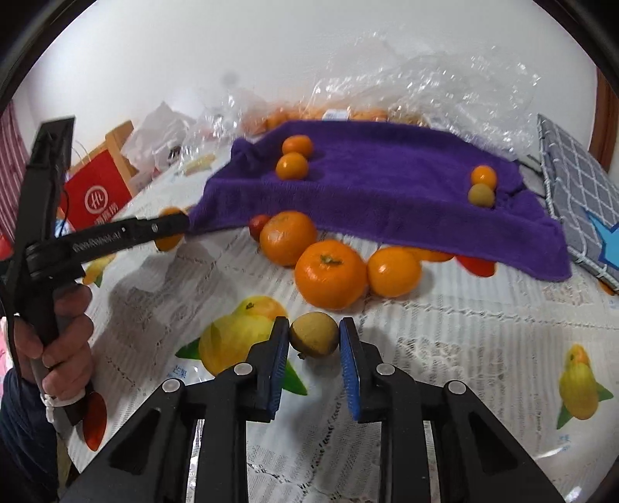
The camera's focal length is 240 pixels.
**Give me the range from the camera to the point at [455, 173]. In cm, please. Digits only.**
23.3

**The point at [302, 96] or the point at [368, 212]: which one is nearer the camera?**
point at [368, 212]

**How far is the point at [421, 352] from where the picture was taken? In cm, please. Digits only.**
11.9

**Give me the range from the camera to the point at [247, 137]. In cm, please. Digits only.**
38.2

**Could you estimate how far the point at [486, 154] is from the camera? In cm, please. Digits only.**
22.7

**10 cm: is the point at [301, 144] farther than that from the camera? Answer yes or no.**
Yes

